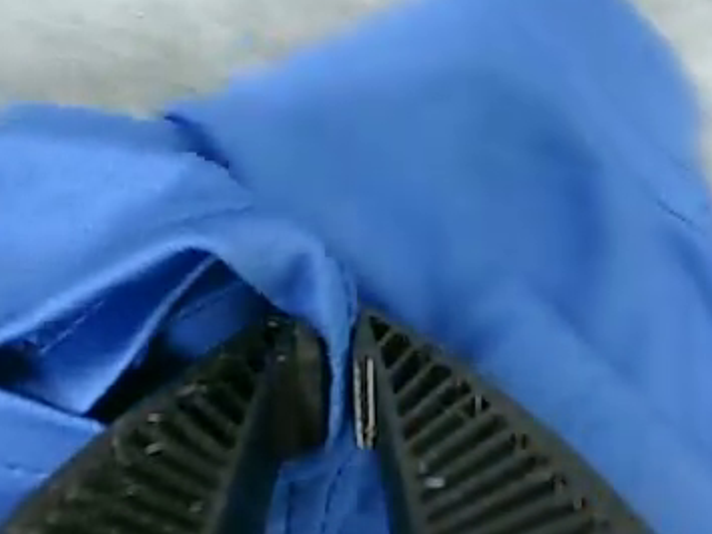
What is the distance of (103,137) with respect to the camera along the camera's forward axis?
0.463 ft

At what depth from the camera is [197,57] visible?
17.2 centimetres

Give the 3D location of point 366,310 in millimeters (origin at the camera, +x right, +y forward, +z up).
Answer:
(1, 131, -6)

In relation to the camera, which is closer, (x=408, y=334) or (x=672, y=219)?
(x=408, y=334)

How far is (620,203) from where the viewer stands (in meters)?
0.161

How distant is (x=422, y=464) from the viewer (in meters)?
0.100

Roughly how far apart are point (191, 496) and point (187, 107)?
0.074m

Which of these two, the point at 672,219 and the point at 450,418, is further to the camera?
the point at 672,219

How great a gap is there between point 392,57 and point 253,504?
8.3 cm

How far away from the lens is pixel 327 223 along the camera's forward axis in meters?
0.146

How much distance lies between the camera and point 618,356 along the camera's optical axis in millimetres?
155

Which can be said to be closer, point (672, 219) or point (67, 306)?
point (67, 306)

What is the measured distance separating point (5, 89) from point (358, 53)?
66 millimetres

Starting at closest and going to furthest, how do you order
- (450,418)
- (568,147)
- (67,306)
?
1. (450,418)
2. (67,306)
3. (568,147)

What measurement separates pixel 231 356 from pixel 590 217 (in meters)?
0.072

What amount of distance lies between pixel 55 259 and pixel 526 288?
0.245 feet

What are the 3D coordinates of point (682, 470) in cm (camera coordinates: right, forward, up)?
(5.1, 14.7, -3.2)

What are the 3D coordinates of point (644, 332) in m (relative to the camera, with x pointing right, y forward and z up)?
(0.049, 0.157, -0.011)

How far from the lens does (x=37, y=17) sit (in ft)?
0.559

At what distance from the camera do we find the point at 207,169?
0.140 m

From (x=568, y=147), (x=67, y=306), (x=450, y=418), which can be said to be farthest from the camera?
(x=568, y=147)

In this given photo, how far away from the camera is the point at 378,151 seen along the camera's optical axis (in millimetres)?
153
